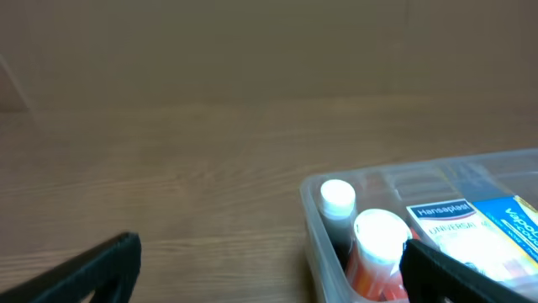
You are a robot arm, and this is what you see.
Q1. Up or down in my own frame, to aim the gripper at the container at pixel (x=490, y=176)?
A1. down

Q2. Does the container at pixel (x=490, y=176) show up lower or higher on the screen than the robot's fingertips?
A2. higher

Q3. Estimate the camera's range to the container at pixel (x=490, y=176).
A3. approx. 31.7 centimetres

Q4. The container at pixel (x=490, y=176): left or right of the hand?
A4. right

